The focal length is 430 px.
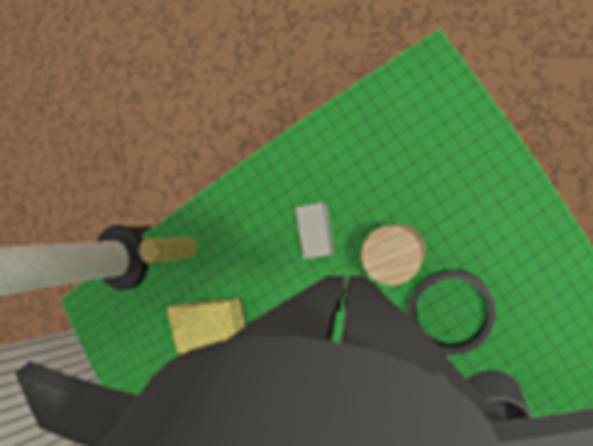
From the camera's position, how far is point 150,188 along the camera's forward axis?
166.0 cm

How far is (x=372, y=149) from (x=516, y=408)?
13.35 inches

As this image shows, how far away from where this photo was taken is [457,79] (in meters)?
0.433

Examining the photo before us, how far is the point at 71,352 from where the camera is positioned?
0.913 meters

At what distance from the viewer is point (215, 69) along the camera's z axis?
155.7 centimetres

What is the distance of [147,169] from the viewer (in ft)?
5.461

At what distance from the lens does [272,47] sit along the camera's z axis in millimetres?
1479

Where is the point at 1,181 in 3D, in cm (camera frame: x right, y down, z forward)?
(-164.9, -13.5, 204.2)

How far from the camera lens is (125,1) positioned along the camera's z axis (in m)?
1.736

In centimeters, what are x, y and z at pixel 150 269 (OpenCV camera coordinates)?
(-20.0, 6.8, 57.2)

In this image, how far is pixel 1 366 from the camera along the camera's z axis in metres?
0.724

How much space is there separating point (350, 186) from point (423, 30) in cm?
107.2

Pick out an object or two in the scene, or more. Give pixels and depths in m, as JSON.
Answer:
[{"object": "sponge", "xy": [206, 322], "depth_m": 0.503}, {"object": "block", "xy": [316, 230], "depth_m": 0.472}, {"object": "cylinder", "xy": [394, 254], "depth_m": 0.389}]
